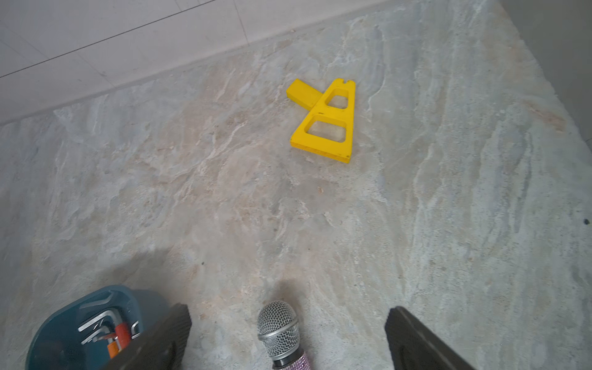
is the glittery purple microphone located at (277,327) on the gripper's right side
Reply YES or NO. NO
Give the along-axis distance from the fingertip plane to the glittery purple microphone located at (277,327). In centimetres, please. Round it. 8 cm.
